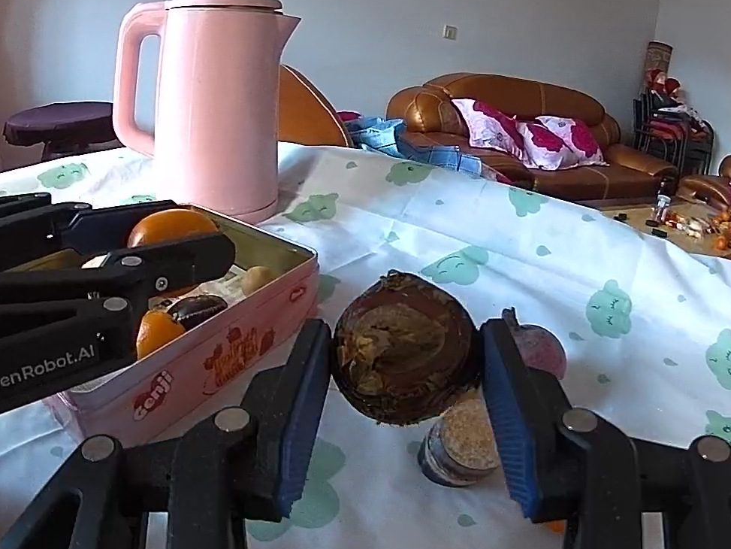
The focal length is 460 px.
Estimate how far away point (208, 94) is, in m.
0.40
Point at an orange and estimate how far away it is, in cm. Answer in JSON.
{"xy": [168, 225], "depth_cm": 16.6}
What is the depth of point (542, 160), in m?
2.64
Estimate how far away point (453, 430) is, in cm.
19.2
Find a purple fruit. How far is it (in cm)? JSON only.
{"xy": [539, 347], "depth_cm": 25.0}
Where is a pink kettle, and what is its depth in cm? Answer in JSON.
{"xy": [214, 147], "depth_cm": 42.0}
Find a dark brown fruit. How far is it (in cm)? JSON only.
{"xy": [406, 344], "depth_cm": 10.7}
